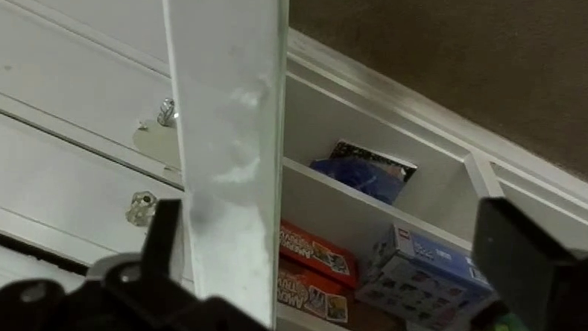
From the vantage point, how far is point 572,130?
4.338 ft

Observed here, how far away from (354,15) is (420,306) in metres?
0.577

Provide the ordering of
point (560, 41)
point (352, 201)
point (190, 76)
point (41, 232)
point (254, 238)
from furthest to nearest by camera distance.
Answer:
1. point (560, 41)
2. point (352, 201)
3. point (41, 232)
4. point (254, 238)
5. point (190, 76)

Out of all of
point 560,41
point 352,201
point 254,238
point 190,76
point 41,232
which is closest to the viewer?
point 190,76

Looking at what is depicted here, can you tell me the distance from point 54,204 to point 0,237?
6.2 cm

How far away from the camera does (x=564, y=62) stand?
1203 mm

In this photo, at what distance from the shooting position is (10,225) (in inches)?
19.00

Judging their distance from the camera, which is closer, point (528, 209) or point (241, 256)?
point (241, 256)

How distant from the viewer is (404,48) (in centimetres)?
118.0

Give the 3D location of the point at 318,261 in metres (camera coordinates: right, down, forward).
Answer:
(0.040, 0.163, 0.950)

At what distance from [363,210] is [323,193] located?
2.97 inches

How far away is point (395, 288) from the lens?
3.198 ft

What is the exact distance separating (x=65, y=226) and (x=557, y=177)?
121.5 cm

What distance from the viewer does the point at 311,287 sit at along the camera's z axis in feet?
3.012

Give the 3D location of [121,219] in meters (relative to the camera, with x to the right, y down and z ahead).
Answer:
(-0.181, 0.057, 0.560)

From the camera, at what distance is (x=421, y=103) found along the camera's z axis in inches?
49.71

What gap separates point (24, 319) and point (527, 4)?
1.186 m

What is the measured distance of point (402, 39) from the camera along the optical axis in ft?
3.827

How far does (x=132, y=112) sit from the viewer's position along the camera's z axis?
2.283ft

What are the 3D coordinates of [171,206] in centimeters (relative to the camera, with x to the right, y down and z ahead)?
(-3.4, 1.1, 14.8)

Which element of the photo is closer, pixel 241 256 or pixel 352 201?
pixel 241 256

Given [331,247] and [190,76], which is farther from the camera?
[331,247]

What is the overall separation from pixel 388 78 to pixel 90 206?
83.4 cm
